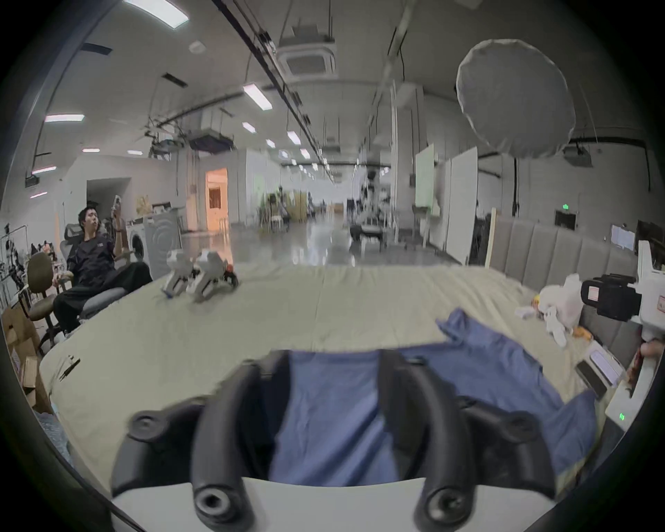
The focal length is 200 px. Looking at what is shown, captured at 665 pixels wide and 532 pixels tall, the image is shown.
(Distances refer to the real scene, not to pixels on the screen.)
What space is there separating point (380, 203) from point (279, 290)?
3.708m

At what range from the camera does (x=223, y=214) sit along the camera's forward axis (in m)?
6.329

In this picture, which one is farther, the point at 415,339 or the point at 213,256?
the point at 213,256

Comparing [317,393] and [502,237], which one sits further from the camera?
[502,237]

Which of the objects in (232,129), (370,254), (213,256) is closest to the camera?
(213,256)

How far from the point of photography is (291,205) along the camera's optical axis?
663.5 centimetres

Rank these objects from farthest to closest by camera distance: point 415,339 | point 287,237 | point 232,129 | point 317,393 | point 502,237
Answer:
point 232,129
point 287,237
point 502,237
point 415,339
point 317,393

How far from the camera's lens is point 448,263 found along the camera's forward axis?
2.839m

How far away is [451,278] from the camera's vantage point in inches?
34.02

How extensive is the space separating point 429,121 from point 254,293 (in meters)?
7.374

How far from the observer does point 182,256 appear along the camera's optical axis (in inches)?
27.30

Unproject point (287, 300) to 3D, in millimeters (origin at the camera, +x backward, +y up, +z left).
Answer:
(-667, -120, 156)

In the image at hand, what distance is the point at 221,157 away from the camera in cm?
563.7

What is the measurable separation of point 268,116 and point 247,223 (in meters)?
3.853

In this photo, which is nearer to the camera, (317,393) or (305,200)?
(317,393)

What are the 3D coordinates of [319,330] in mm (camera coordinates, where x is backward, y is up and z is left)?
(-510, -173, 37)

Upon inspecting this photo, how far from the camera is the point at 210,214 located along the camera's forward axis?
19.996 ft

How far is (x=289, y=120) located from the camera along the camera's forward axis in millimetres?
5474

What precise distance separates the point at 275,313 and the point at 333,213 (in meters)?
6.329

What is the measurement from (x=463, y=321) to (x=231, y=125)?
7.954 meters

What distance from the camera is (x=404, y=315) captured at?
58.4cm

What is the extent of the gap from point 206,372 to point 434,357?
518mm

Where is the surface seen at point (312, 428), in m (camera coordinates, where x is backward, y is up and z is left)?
(-0.241, -0.257, 0.032)
